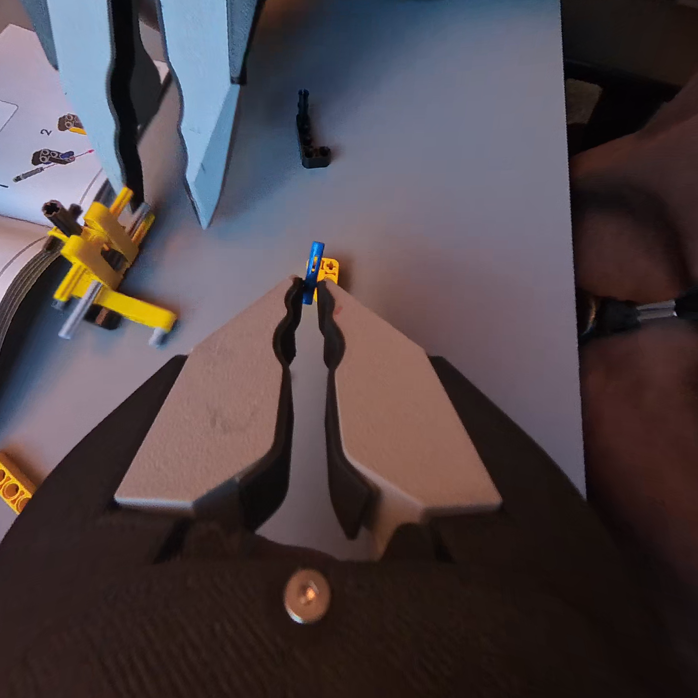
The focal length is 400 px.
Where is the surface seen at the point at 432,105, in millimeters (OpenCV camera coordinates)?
(49, -146, 231)

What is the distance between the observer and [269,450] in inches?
2.87

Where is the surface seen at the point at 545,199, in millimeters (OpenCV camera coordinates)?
(107, -83, 224)

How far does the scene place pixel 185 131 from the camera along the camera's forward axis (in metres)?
0.151

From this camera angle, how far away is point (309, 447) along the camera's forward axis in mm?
173

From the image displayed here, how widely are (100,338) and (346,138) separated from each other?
0.167 meters

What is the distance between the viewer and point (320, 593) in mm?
54

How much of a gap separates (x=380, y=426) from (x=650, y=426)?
0.529ft

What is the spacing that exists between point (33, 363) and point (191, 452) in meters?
0.144

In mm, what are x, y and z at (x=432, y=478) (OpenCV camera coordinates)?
(14, 22, 72)

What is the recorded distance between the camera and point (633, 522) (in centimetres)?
18.1

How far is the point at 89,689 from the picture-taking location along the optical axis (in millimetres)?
43

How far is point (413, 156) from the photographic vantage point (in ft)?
0.721

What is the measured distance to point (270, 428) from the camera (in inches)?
3.05

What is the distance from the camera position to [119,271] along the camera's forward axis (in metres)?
0.171

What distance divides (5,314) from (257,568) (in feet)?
0.534

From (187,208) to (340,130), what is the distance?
0.098 m

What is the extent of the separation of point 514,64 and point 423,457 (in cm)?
28.0
